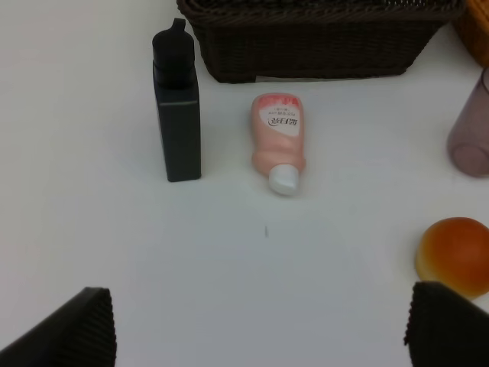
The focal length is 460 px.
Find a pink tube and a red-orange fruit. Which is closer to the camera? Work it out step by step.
Pink tube: pixel (280, 141), depth ≈ 44.5 cm
Red-orange fruit: pixel (454, 244), depth ≈ 36.6 cm
Depths: 36.6 < 44.5
Answer: red-orange fruit
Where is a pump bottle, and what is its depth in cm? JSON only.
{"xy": [176, 114], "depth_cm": 37.4}
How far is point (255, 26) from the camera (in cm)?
45.7
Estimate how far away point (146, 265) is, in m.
0.40
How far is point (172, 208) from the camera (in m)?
0.43
